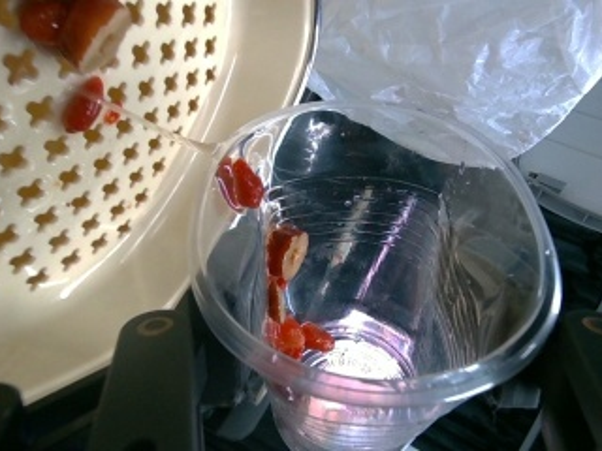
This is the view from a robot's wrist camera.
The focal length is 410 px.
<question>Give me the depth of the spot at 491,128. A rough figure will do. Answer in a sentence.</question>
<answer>In camera coordinates, the spot at 491,128 has a depth of 9 inches.</answer>
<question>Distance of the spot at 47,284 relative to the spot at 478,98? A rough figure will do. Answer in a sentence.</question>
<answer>Between the spot at 478,98 and the spot at 47,284, the distance is 8 inches.</answer>
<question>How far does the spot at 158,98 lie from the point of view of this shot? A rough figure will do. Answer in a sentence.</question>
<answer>The estimated depth of the spot at 158,98 from the camera is 5 inches.</answer>
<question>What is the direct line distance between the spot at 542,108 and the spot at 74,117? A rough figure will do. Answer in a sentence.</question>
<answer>The estimated distance from the spot at 74,117 to the spot at 542,108 is 8 inches.</answer>
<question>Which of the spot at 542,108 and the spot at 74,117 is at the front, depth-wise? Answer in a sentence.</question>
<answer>Of the spot at 542,108 and the spot at 74,117, nearest the camera position is the spot at 74,117.</answer>
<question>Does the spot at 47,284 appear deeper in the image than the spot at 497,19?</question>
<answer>No</answer>
